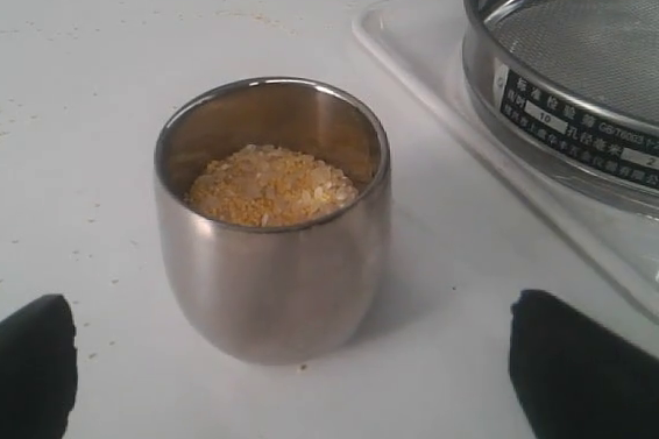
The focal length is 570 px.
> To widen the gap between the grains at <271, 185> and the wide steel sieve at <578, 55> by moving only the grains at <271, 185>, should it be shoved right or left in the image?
left
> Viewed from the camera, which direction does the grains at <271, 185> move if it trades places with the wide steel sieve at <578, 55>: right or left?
right
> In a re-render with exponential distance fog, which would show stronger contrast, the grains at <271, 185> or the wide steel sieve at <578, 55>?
the grains
